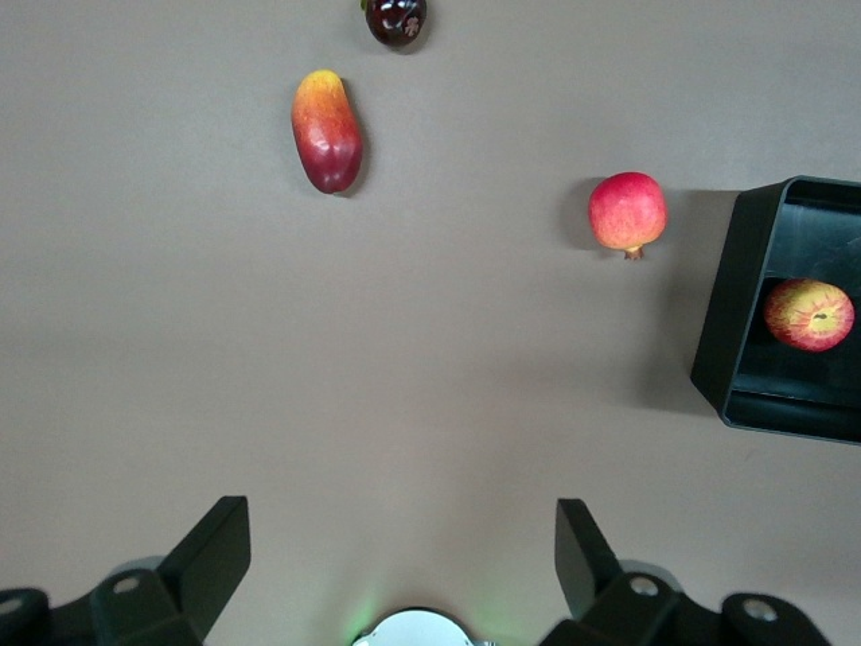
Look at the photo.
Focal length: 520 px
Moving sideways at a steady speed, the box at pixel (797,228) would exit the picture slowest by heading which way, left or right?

left

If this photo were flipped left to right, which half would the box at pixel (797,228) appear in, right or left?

left

